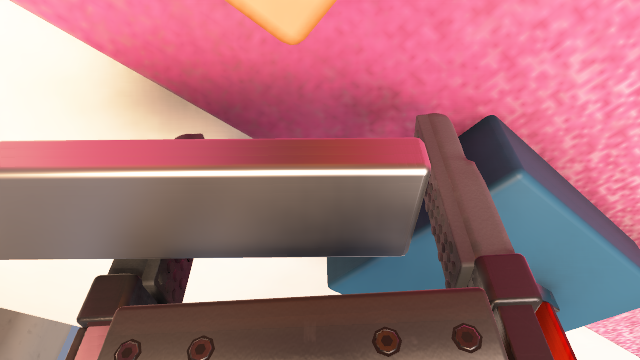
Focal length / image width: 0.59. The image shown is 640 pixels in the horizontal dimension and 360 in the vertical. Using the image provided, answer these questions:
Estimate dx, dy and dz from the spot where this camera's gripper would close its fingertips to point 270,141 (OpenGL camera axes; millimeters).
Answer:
(-6, -5, 56)

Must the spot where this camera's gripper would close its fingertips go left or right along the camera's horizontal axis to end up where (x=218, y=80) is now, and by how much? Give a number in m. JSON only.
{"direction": "left", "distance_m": 0.032}

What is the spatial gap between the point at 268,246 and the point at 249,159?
24mm

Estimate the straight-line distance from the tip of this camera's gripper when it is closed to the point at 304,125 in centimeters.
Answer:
2.2

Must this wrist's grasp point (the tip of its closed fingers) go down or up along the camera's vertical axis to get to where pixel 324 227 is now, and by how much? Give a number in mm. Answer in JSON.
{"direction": "down", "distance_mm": 23}

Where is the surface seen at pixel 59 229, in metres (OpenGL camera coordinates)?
(-0.055, -0.010, -0.081)

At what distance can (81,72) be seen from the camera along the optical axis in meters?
0.141

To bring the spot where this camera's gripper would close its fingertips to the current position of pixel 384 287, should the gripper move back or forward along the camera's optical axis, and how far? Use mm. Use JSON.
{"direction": "forward", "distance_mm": 48}

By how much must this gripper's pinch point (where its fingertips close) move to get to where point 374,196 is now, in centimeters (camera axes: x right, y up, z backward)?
(1.4, -1.6, 5.6)

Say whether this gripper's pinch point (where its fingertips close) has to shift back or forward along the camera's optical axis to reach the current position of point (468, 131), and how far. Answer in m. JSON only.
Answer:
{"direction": "forward", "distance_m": 0.021}

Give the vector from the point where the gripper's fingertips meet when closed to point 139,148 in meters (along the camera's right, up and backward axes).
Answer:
(-0.031, -0.007, 0.057)

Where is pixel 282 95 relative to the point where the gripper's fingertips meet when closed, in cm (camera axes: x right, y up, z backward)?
(-1.0, 1.8, -1.0)

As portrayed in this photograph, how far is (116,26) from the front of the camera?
0.121 meters

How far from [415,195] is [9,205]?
0.079m

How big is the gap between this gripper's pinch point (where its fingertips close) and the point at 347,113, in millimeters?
24

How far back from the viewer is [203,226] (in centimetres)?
8.0

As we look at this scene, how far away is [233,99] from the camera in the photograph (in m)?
0.140

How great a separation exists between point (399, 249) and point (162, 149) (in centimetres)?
5.5

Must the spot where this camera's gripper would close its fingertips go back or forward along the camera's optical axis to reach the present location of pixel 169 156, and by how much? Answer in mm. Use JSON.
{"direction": "back", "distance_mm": 59}

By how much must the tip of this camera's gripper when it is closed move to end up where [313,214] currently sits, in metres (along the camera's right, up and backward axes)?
(0.002, -0.020, 0.052)
